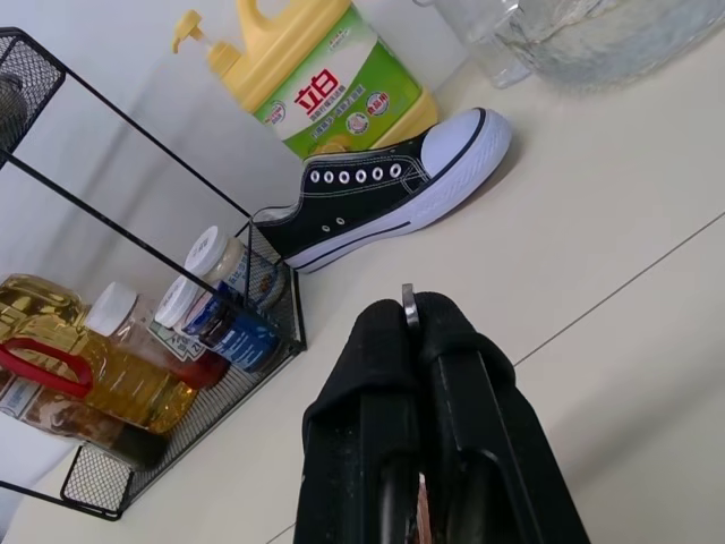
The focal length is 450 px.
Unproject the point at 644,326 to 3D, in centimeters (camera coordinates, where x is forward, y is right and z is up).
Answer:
(19.8, 12.8, -2.4)

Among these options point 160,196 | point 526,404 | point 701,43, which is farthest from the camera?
point 160,196

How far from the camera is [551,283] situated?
251mm

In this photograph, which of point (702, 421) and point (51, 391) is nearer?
point (702, 421)

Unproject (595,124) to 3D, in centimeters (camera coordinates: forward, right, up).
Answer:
(30.3, 16.3, 10.1)

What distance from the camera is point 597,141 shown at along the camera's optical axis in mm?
293

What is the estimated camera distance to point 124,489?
0.494 meters

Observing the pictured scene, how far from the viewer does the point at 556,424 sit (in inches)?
7.94

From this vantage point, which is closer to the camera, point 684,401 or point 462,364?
point 462,364

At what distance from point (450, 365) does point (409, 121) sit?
414mm

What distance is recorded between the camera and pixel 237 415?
1.378 feet

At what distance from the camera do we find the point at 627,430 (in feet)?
0.589

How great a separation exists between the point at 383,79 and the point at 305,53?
0.077 m

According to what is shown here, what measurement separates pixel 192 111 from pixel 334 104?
18.7 cm

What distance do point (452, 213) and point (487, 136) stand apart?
66mm

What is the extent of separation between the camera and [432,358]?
70mm

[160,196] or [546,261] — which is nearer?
[546,261]

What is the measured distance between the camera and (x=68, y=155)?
51.4cm

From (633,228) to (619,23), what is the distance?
141 mm

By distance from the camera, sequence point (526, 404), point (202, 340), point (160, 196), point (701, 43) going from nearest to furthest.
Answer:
point (526, 404), point (701, 43), point (202, 340), point (160, 196)

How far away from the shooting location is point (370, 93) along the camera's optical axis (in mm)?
429

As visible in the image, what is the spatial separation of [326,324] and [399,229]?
105mm

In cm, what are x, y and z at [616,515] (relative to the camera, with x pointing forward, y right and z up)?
(16.5, 9.7, -9.1)
